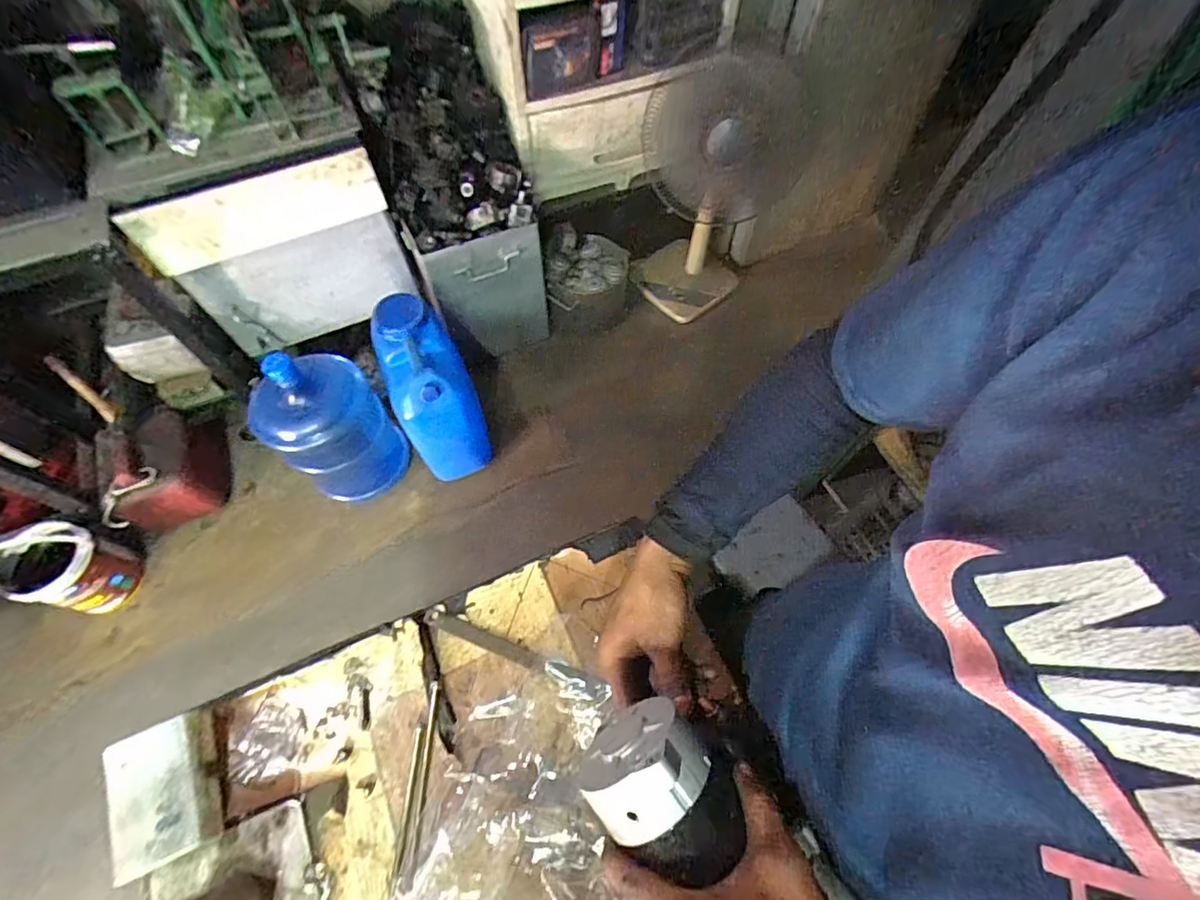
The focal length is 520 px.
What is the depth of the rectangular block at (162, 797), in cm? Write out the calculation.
Edges: (208, 708), (114, 887)
Real size: about 15.9 cm
Size in pixels = sqrt((208 - 114)^2 + (887 - 708)^2) = 202 px
Depth = focal length * real size / size in pixels = 520 * 15.9 / 202 = 40.9 cm
